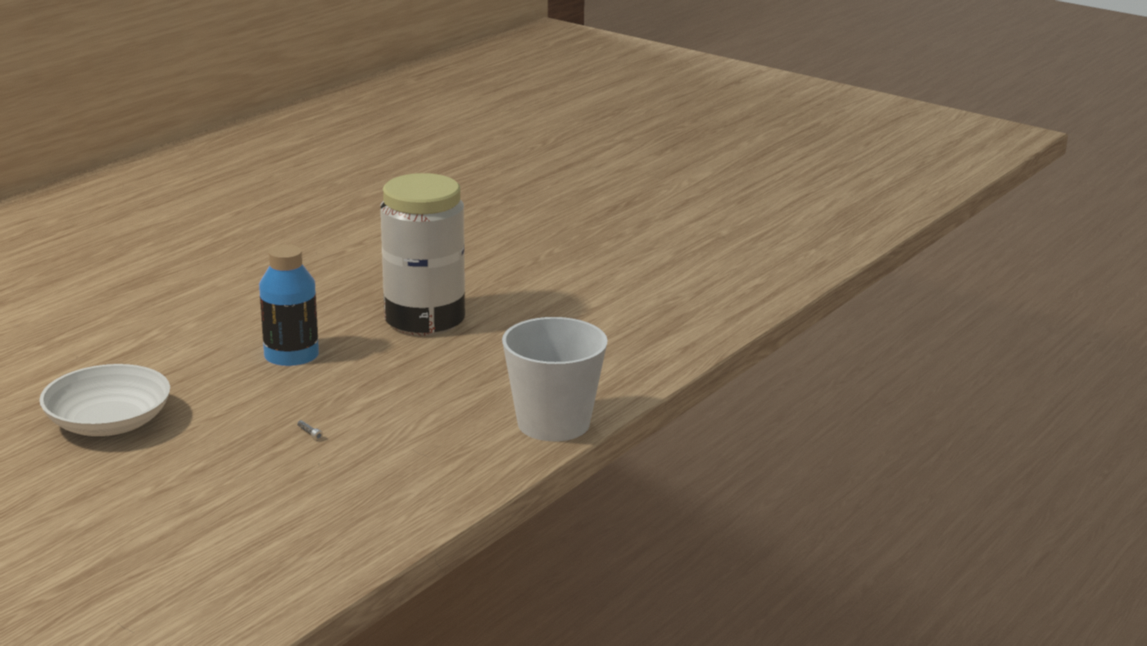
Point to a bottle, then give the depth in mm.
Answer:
(288, 309), 1551 mm

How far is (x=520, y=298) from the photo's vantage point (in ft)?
5.639

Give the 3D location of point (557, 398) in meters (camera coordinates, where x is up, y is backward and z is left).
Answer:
(-0.064, -1.431, 0.014)

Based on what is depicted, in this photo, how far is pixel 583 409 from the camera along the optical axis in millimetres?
1451

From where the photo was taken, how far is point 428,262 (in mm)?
1599

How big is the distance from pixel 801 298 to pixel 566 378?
399 mm

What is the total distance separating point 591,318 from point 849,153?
1.944 ft

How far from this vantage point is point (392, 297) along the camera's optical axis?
1.627 m

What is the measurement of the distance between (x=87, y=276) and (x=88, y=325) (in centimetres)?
12.0

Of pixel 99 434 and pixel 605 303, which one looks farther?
pixel 605 303

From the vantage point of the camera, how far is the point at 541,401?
143.4 centimetres

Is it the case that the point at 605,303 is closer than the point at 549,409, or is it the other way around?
the point at 549,409

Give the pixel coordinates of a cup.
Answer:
(554, 386)

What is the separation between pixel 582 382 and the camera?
4.691 ft

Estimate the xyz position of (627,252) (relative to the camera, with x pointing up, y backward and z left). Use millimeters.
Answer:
(76, -1830, -59)

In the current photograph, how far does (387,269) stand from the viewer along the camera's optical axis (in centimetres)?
161.9

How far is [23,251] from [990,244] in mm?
2474

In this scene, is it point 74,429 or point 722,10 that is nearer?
point 74,429

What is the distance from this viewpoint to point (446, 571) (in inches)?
52.02
